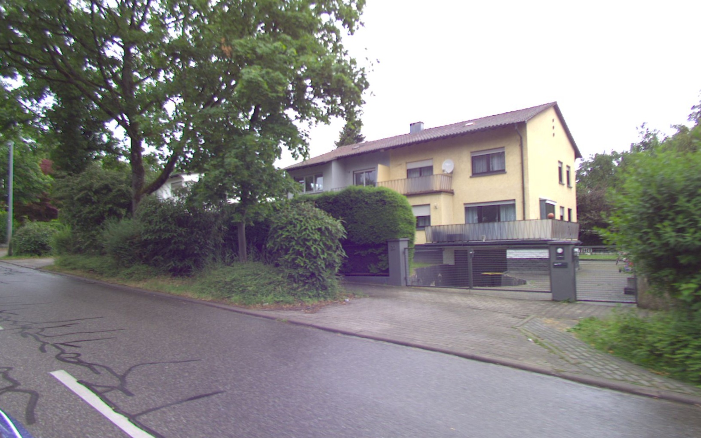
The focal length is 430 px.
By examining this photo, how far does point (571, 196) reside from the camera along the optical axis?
28.8 meters

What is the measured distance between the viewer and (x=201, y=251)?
14114 millimetres

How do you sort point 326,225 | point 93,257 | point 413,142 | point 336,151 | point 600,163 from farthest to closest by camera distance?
1. point 600,163
2. point 336,151
3. point 413,142
4. point 93,257
5. point 326,225

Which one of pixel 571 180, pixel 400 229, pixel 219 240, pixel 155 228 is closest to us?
pixel 400 229

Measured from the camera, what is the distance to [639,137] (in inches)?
2151

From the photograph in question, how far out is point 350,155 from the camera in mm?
28700

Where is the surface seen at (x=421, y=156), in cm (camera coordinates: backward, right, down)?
(-2633, 439, -373)

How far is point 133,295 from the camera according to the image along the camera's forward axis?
1189 cm

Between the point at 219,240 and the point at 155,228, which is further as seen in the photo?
the point at 219,240

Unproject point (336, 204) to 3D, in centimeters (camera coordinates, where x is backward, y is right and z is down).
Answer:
(-1354, -41, -43)

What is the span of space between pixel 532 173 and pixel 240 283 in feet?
58.6

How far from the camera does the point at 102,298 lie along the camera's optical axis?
10.6m

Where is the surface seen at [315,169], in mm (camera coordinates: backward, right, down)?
(-30406, -2448, -3358)

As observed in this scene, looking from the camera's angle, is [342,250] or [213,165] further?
[213,165]

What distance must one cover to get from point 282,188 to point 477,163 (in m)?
16.5

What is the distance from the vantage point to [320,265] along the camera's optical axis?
1036 centimetres

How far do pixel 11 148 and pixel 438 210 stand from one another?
24.6 meters

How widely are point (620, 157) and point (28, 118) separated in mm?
60007

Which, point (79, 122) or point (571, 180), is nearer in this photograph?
point (79, 122)

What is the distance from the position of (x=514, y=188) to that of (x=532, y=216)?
1708mm

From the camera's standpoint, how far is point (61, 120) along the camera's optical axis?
18.5 m

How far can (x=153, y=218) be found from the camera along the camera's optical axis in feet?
42.8

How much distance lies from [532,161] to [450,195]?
4.67 m
